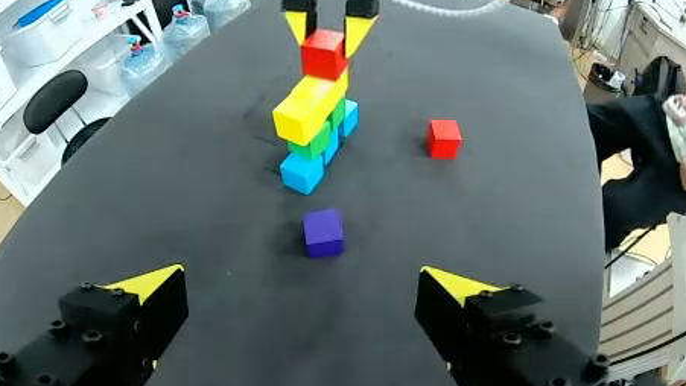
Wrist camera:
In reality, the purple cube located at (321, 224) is 32 mm wide.
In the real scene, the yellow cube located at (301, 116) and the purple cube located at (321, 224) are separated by 90 mm, point to point.
